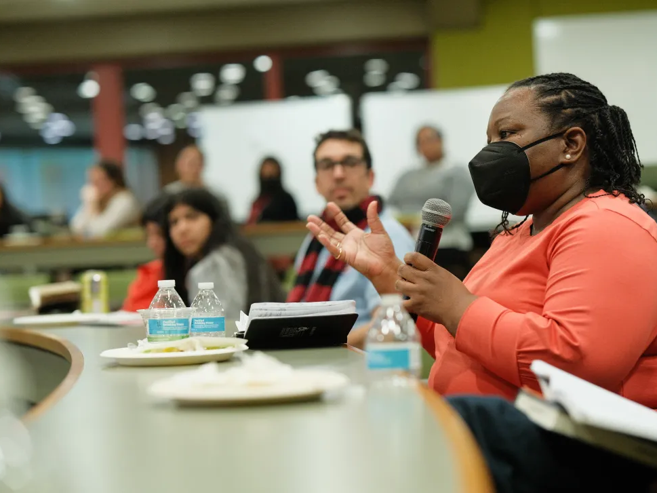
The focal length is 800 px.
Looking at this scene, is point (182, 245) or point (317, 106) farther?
point (317, 106)

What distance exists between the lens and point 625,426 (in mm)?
1003

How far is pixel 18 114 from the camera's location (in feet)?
33.0

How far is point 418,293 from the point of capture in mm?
1620

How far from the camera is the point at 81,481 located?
2.75 feet

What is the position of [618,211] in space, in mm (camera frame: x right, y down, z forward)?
(573, -70, 1573)

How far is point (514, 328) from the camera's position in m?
1.52

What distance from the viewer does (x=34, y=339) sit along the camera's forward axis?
2.62 m

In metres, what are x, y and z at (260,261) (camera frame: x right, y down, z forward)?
(-0.29, 0.06, 3.45)

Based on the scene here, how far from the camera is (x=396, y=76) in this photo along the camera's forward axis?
8910 mm

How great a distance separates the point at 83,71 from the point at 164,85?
899 mm

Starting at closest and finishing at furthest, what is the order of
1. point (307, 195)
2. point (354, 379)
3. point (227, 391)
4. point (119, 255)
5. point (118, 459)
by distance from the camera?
point (118, 459)
point (227, 391)
point (354, 379)
point (119, 255)
point (307, 195)

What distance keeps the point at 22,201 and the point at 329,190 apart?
7.91 meters

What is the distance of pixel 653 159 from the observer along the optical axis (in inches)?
319

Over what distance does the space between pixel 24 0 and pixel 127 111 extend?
5.37ft

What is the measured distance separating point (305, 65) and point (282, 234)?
3491mm

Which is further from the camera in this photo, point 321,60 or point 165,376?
point 321,60

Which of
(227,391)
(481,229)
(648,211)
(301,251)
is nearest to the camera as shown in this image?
(227,391)

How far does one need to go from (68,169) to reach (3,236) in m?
2.56

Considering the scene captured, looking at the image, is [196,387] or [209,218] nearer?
[196,387]

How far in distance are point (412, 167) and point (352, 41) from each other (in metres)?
2.03

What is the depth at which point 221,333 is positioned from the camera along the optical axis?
2132 millimetres

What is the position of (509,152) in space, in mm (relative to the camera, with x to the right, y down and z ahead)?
(401, -209, 1769)
